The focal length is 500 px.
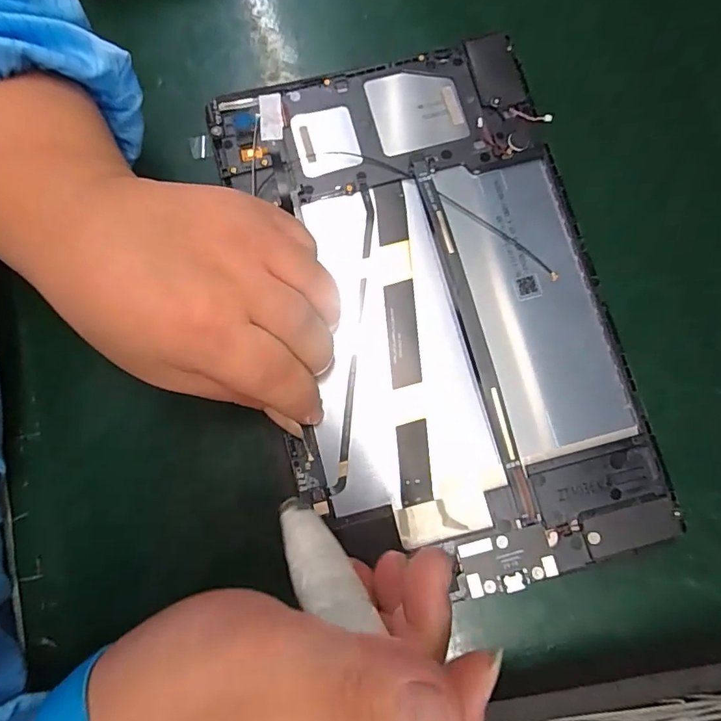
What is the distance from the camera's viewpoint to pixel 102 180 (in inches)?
6.83

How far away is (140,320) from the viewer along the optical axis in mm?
161

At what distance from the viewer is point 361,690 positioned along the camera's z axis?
0.114 m

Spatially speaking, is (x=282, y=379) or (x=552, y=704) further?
(x=552, y=704)

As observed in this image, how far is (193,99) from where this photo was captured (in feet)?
0.867

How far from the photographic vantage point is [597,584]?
22.4 centimetres

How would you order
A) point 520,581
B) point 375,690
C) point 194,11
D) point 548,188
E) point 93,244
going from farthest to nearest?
point 194,11
point 548,188
point 520,581
point 93,244
point 375,690

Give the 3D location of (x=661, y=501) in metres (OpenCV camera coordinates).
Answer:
(0.121, 0.057, 0.200)

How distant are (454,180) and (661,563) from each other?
0.647 feet

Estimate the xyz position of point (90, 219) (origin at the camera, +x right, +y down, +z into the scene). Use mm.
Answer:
(-89, -47, 164)

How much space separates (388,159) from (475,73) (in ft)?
0.189

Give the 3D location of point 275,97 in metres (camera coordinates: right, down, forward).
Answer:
(-0.040, -0.124, 0.232)

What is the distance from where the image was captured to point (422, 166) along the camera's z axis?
0.225 m

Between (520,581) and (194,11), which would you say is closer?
(520,581)

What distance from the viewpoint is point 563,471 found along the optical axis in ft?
0.664

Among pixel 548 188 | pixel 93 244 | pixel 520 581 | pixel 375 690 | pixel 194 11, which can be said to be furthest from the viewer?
pixel 194 11

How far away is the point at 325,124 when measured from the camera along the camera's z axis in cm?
23.1

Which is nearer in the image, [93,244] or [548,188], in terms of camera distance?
[93,244]

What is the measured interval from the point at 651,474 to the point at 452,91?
19.0cm

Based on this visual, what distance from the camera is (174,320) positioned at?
159mm

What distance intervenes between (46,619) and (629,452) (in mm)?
265

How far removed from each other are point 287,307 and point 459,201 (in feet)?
0.328
